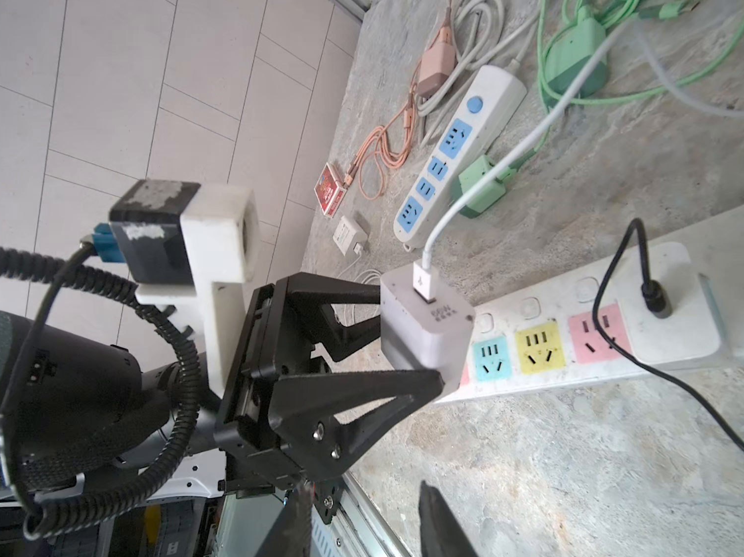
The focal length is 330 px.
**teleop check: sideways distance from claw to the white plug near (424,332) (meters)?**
Estimate: 0.026 m right.

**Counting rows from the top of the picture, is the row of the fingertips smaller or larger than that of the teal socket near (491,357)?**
The row number is larger for the fingertips.

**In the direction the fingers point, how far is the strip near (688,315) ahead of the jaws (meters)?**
About 0.078 m.

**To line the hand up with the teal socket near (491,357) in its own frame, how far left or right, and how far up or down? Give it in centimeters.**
Move 11.0 cm right and 8.0 cm down.

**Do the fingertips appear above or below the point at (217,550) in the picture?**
In the picture, the fingertips are above the point at (217,550).

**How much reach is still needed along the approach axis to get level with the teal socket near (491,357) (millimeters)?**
The teal socket near (491,357): 189 mm.

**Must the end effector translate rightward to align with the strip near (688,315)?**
yes

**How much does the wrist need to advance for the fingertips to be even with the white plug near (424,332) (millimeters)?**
73 mm more.

